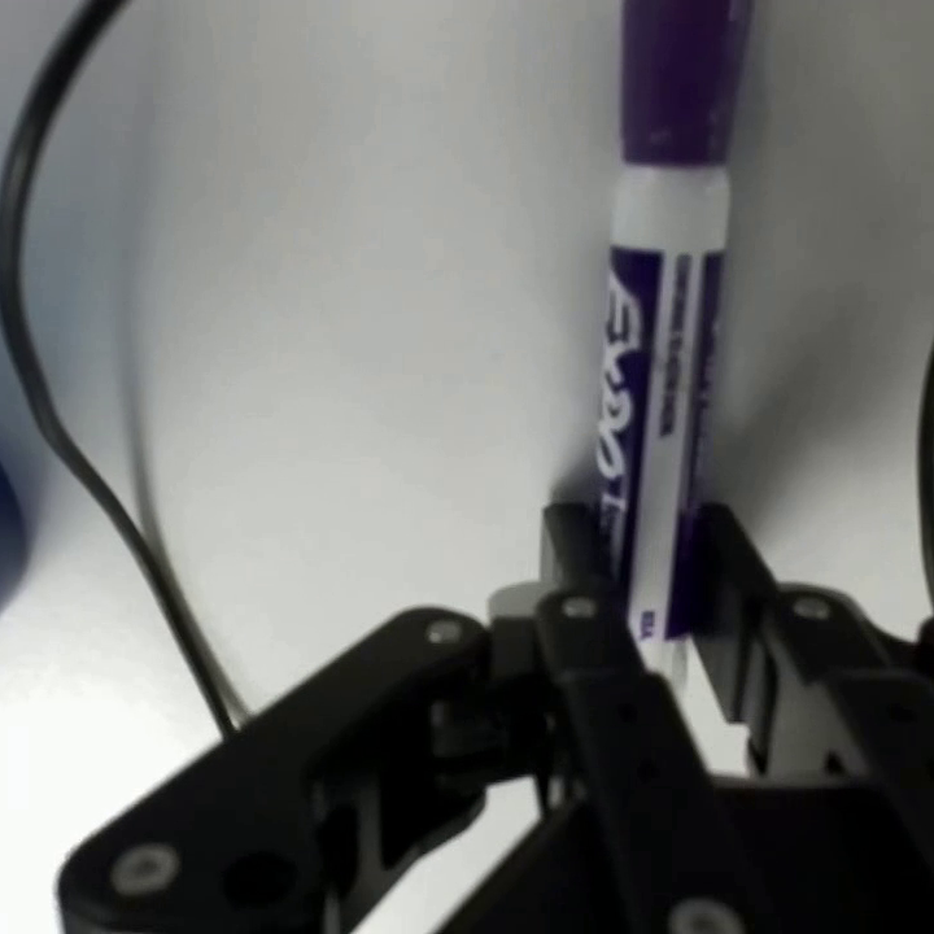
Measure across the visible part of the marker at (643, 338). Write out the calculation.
Real span ≈ 1.6 cm
Edge pixels: (606, 336), (712, 343)
Apparent span = √((712 - 606)² + (343 - 336)²) = 106 px
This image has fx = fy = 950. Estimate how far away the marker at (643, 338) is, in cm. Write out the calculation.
Depth = focal length × real span / apparent span = 950 × 1.6 / 106 = 14.3 cm
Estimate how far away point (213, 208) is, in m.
0.160
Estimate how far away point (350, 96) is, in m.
0.154
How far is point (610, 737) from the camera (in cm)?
9.3
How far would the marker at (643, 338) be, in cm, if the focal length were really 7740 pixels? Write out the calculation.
Depth = focal length × real span / apparent span = 7740 × 1.6 / 106 = 116.8 cm
